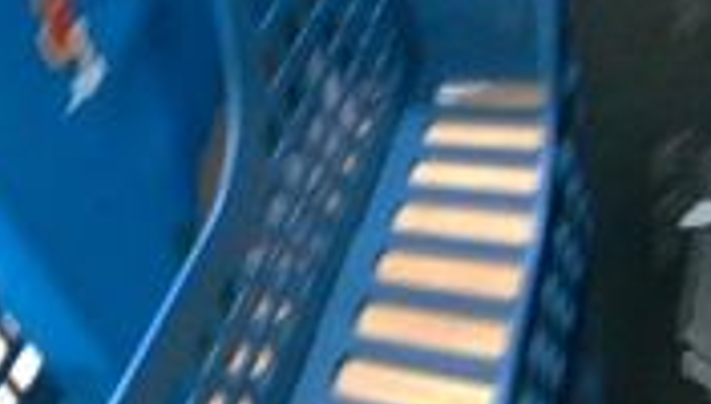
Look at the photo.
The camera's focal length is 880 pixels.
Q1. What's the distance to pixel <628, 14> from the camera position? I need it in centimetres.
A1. ~14.0 centimetres

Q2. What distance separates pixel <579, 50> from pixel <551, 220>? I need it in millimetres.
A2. ~76 millimetres

